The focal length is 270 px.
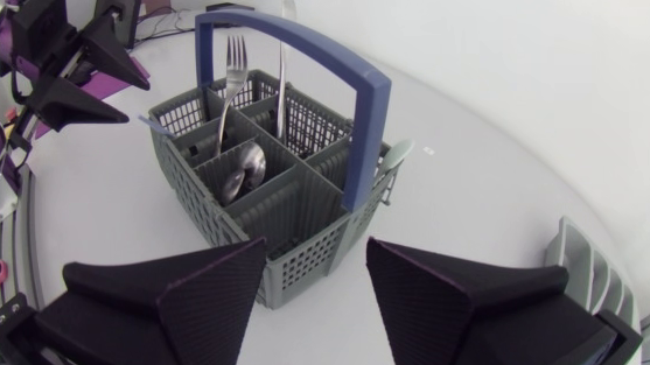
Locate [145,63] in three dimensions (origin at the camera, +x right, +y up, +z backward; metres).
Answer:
(-0.509, 0.335, -0.570)

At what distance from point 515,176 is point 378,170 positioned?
0.390 metres

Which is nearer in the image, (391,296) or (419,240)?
(391,296)

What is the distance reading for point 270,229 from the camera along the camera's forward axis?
22.4 centimetres

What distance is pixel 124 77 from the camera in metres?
0.156

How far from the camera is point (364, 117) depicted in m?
0.129

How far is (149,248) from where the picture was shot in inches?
9.74

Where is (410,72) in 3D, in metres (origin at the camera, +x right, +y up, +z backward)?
(0.237, 0.301, -0.663)

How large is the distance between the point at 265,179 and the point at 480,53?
578 millimetres

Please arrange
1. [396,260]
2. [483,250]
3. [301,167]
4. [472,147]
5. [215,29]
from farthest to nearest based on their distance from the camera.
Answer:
[215,29]
[472,147]
[483,250]
[301,167]
[396,260]

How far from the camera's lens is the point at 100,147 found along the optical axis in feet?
1.107

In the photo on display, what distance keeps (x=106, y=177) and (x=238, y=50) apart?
0.282 metres

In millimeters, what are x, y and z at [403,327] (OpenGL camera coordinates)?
(28, -52, -83)

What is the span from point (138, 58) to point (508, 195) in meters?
0.998

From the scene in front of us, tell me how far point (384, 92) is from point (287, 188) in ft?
0.388

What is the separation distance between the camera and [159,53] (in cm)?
62.6

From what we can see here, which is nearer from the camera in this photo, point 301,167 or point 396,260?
point 396,260

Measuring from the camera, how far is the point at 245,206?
0.624ft

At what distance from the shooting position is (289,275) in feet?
0.583

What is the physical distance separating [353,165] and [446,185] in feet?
0.945

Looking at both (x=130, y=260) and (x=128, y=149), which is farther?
(x=128, y=149)

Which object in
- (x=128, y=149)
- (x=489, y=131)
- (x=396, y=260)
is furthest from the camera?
(x=489, y=131)

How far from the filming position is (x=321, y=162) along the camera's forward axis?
0.237 m
